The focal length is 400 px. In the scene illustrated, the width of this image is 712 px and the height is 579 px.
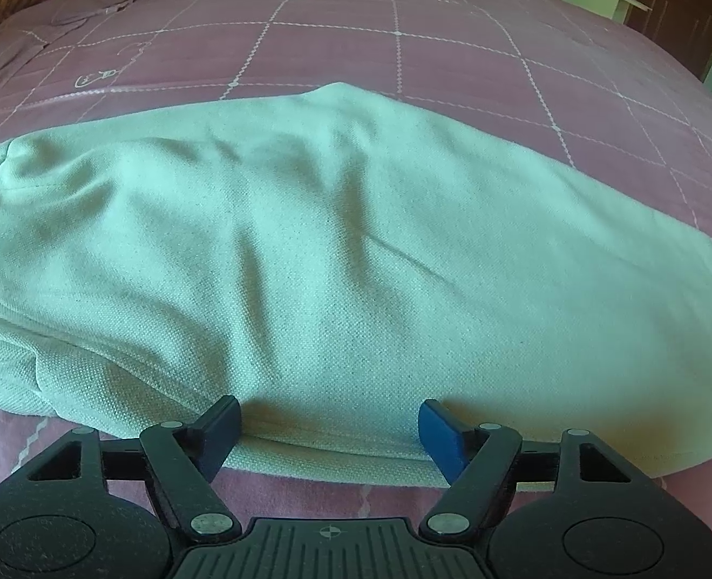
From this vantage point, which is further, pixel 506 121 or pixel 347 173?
pixel 506 121

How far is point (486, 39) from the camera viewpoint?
1.402 feet

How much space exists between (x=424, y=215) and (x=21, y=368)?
214 mm

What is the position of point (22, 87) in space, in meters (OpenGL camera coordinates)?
(-0.436, 0.282, -0.349)

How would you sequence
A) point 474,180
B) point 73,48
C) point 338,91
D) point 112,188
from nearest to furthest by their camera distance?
point 112,188 → point 474,180 → point 338,91 → point 73,48

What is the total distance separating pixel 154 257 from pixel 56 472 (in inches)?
5.22

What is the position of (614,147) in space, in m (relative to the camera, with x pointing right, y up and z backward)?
(0.261, 0.145, -0.328)

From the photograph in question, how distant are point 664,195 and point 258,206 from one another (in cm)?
36.4

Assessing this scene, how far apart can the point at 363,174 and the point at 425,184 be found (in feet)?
0.124

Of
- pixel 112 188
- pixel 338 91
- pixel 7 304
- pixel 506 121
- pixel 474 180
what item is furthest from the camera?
pixel 506 121

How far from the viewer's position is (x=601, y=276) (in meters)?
0.212

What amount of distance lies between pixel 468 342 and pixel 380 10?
48.5 cm

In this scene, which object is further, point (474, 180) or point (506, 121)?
point (506, 121)

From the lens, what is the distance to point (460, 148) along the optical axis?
0.257 metres

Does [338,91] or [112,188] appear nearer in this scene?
[112,188]

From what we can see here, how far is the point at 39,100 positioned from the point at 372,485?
513 millimetres

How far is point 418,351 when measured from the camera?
0.564 feet

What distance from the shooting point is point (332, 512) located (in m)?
0.130

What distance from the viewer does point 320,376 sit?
16.0 cm

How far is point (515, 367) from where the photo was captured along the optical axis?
0.563 ft

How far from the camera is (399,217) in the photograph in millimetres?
219

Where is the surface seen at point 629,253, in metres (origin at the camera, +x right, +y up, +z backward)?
(0.185, 0.027, -0.228)

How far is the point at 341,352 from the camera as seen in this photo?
0.550 ft
